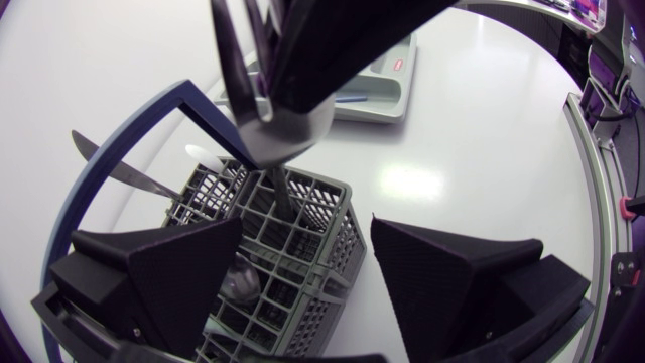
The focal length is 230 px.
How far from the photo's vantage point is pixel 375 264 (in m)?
0.208

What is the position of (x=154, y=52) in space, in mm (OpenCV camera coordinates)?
(-428, -302, 453)

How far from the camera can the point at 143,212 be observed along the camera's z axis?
38.6 centimetres

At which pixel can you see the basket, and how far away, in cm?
(325,300), 13.3 cm

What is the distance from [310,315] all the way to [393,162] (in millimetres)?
206

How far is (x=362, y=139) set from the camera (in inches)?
12.25

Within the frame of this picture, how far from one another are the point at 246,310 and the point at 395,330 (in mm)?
145

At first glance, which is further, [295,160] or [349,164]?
[295,160]

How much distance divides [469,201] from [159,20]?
0.773 m

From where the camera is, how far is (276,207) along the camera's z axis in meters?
0.139

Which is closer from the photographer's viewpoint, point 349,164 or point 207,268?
point 207,268

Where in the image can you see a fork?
(284,192)

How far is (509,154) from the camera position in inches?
8.47

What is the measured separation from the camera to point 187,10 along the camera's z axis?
49.6 cm

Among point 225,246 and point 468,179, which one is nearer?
point 225,246

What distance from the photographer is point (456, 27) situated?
43.5cm

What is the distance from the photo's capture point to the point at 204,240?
0.070 m

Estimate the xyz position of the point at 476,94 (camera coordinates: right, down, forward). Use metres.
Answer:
(0.265, -0.114, 0.289)

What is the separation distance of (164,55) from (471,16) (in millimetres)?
907
